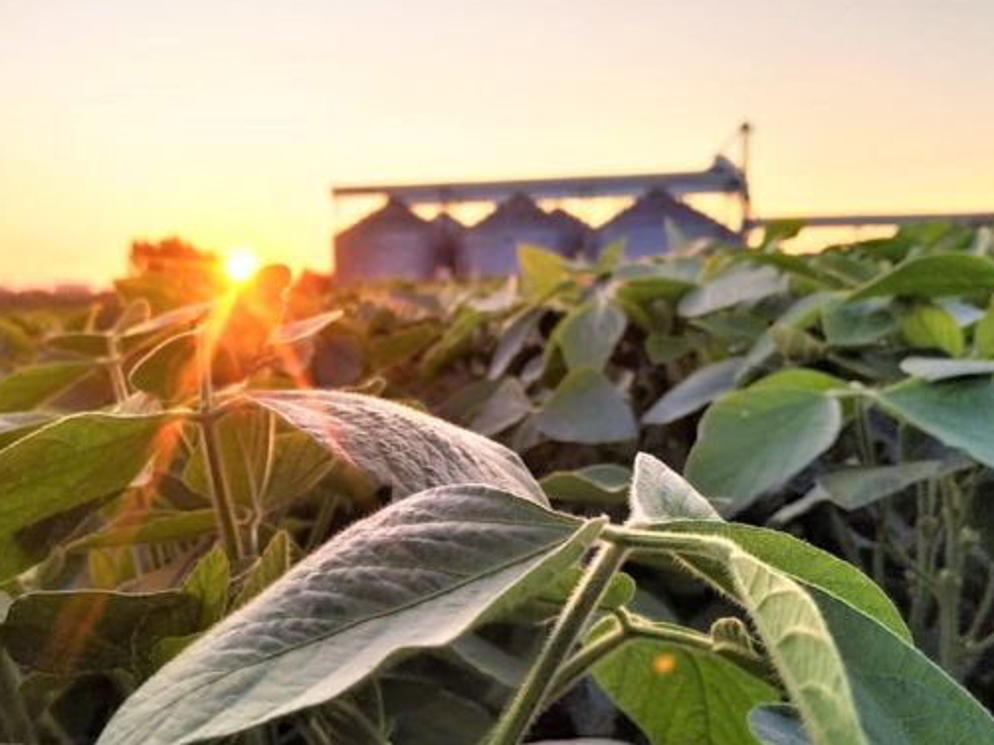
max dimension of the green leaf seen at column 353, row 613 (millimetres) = 103
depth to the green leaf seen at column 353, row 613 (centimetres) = 38.1
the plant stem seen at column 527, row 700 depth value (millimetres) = 385
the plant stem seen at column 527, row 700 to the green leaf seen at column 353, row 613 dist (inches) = 1.5
